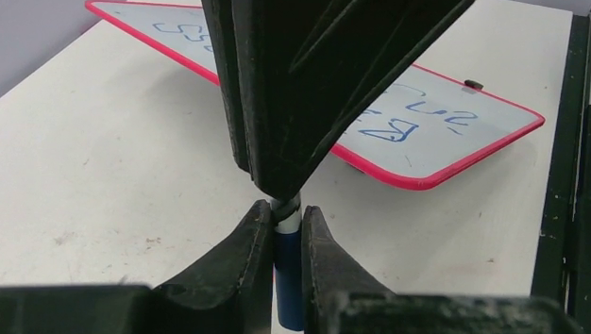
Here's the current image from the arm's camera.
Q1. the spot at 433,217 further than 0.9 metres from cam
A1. No

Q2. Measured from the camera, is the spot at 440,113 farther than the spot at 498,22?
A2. No

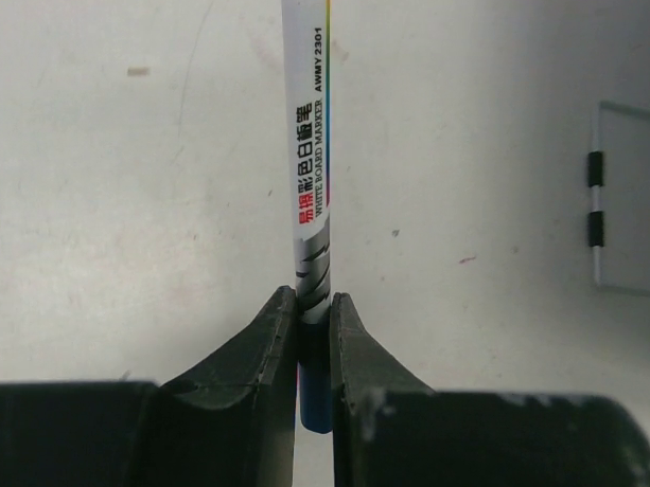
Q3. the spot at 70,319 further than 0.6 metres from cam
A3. No

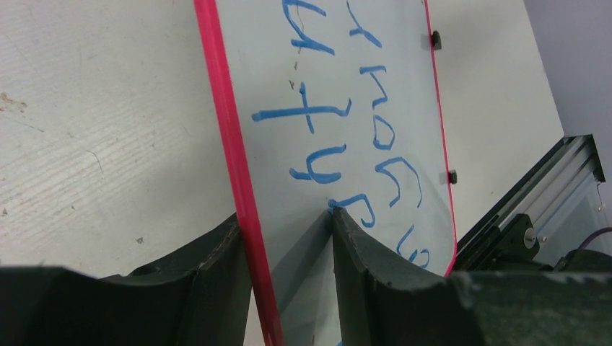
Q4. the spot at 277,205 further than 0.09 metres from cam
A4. Yes

